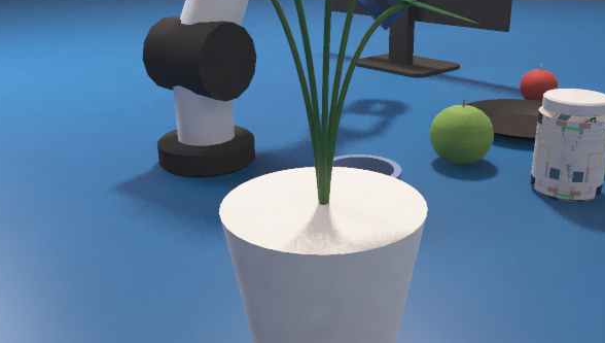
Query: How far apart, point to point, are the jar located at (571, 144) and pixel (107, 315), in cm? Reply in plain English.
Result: Estimated: 50.0 cm.
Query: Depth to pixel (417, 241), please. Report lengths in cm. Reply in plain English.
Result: About 36.4 cm.
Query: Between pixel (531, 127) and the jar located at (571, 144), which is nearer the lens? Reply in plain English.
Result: The closer one is the jar located at (571, 144).
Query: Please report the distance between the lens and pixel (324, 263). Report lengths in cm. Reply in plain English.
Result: Somewhere near 33.1 cm.
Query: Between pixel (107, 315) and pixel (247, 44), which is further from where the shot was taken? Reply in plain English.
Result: It's pixel (247, 44).
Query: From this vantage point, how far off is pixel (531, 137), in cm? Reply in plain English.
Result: 86.1 cm.
